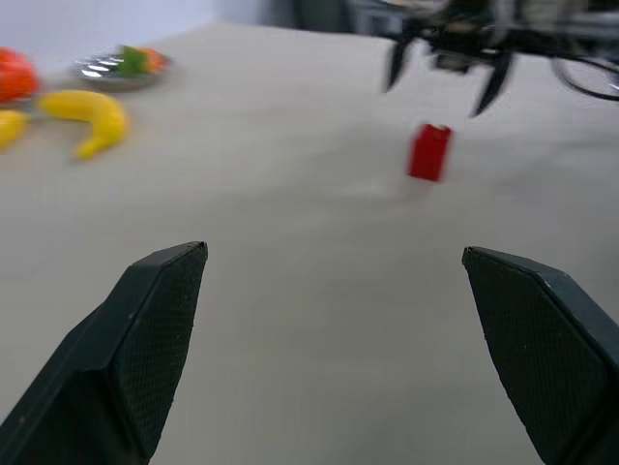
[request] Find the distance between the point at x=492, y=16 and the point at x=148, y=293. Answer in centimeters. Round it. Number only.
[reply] 36
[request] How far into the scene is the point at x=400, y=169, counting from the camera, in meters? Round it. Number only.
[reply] 0.36
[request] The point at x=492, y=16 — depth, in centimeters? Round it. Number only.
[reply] 31
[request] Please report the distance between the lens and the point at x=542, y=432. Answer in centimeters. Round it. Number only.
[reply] 7
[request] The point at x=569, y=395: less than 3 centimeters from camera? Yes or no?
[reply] No
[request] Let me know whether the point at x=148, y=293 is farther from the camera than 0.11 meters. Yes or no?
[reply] No
